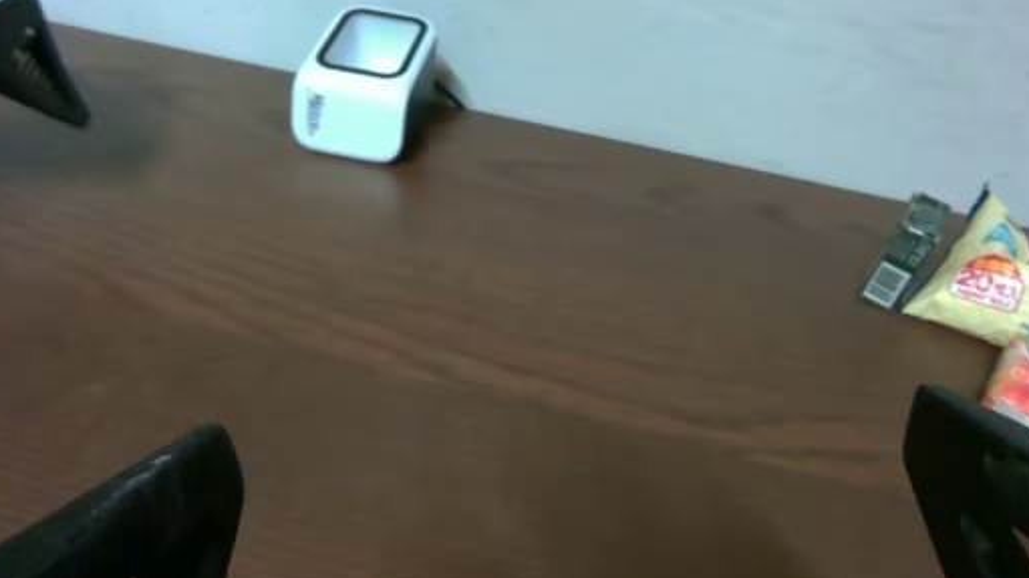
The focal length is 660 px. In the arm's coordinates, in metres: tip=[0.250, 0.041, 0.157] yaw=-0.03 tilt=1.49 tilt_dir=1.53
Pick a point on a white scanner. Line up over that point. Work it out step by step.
White scanner: pixel (367, 73)
Spot straight below the gripper: below the picture
Gap right in the picture ≈ -0.129 m
Gap up in the picture ≈ 0.403 m
Picture right, in the arm's axes = (cos(yaw), sin(yaw)) = (cos(-0.03), sin(-0.03)) = (1.000, -0.030)
Picture up, in the arm's axes = (-sin(yaw), cos(yaw)) = (0.030, 1.000)
Move = gap right × picture right + gap up × picture up = -0.129 × (1.000, -0.030) + 0.403 × (0.030, 1.000) = (-0.117, 0.407) m
New position = tip + move = (0.250, 0.041) + (-0.117, 0.407) = (0.133, 0.448) m
Distance to move = √((-0.117)² + 0.407²) = 0.423 m
Lined up already (within 0.02 m)? 0.423 ≥ 0.02, so no
